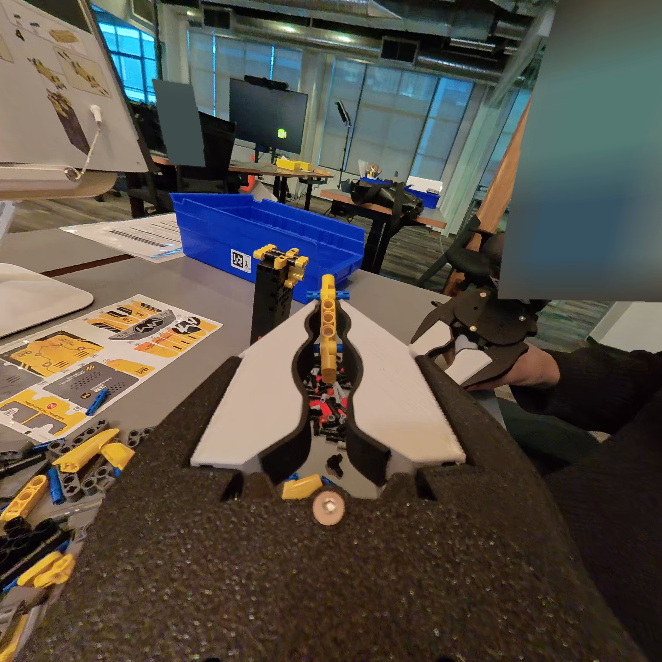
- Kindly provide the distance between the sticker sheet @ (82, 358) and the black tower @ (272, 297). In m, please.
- 0.182 meters.
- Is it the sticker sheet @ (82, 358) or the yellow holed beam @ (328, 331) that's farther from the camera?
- The sticker sheet.
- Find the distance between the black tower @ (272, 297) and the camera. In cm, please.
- 27.9 centimeters.
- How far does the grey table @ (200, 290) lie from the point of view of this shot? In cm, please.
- 41.3 centimeters.
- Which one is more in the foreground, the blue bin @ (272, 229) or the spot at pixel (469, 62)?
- The blue bin @ (272, 229).
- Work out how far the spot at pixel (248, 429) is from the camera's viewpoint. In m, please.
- 0.071 meters.
